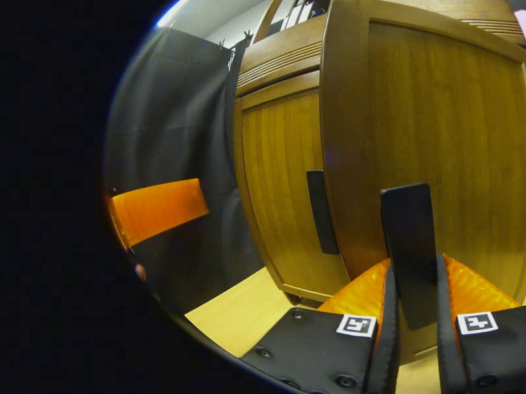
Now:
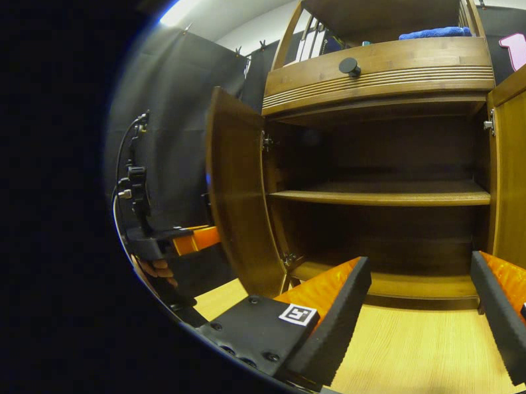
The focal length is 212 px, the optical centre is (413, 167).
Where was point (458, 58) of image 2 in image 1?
[476, 12]
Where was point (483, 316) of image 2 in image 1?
hidden
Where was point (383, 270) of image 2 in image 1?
hidden
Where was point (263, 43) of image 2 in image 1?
[247, 33]
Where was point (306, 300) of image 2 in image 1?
on the gripper
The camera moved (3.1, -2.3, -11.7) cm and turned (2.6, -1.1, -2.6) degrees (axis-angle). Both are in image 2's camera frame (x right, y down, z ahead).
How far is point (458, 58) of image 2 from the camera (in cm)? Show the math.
Match in image 1: (476, 12)
Lens distortion: too large to triangulate
Depth by eye ≈ 38.7 cm
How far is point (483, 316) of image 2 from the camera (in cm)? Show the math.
Match in image 1: hidden, so can't triangulate
Depth by eye ≈ 39.8 cm
